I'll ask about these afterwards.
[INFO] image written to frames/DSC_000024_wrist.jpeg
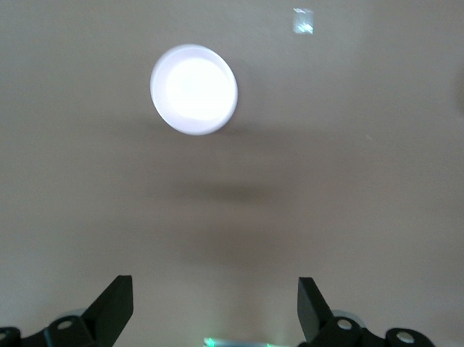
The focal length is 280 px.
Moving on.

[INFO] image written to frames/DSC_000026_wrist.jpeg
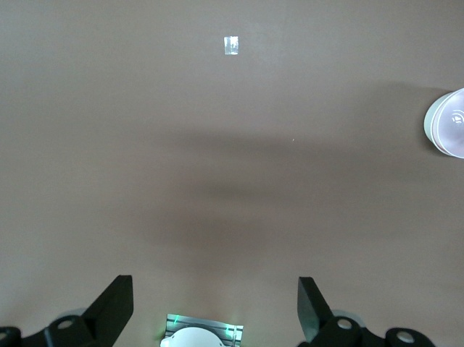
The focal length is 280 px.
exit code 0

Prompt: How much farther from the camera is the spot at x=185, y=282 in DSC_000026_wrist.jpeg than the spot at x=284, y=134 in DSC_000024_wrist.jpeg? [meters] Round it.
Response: 0.23 m

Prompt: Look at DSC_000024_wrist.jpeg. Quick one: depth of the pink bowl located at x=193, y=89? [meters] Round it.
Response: 0.43 m

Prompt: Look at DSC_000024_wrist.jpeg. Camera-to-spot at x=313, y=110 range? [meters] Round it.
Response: 0.44 m

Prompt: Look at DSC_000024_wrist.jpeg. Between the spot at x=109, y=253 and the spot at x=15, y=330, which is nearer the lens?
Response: the spot at x=15, y=330

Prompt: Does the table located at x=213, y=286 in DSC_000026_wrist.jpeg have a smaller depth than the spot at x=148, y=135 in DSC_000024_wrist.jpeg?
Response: no

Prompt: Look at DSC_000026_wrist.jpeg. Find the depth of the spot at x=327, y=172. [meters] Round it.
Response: 0.56 m

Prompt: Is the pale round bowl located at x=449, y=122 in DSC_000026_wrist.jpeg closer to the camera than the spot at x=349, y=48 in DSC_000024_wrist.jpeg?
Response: no

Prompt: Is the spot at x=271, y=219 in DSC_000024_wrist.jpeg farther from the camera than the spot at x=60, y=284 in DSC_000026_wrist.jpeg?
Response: no

